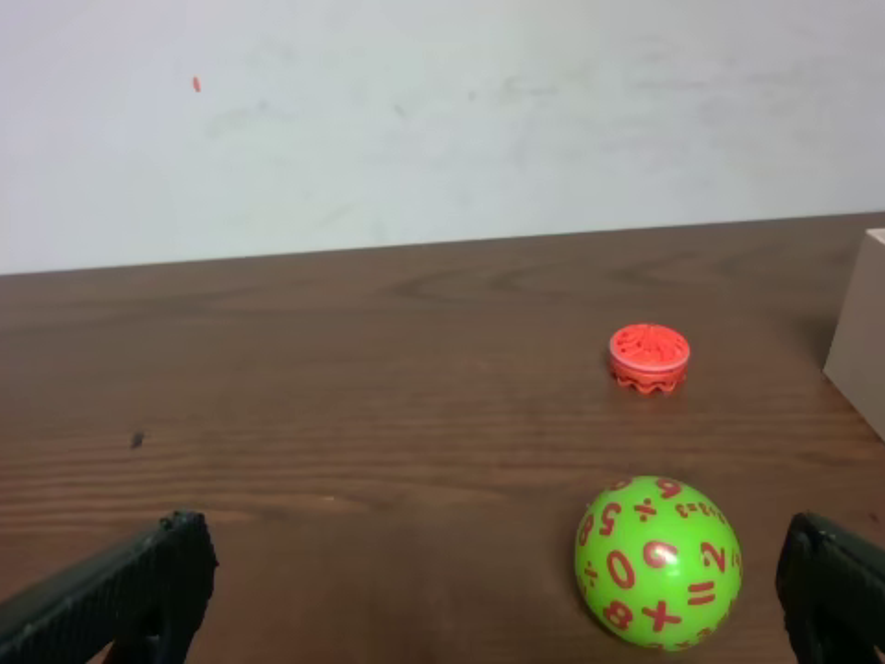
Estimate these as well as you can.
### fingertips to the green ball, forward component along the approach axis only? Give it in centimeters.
Close to 8.5 cm.

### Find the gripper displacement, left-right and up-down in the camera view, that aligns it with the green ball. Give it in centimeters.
Just 6.2 cm right and 9.5 cm down.

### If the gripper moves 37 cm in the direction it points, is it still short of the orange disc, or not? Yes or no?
No.

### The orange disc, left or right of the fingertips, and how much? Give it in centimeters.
I'd say 10.5 cm right.

